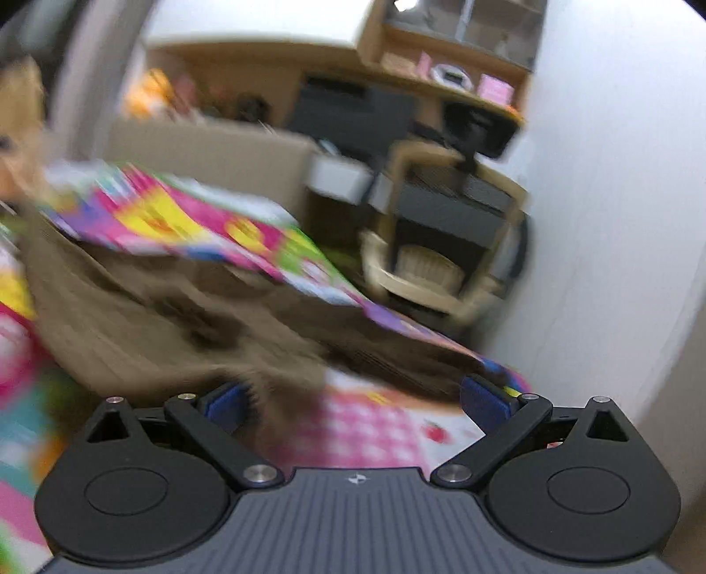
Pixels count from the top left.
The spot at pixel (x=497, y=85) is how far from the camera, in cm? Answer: 147.1cm
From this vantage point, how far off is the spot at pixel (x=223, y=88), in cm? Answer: 157.3cm
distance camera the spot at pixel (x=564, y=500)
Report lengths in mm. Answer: 42mm
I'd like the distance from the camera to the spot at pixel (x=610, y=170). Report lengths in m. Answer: 0.671m
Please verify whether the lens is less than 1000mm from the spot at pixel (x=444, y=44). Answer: no
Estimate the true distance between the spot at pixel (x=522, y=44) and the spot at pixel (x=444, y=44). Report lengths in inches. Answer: 22.5in
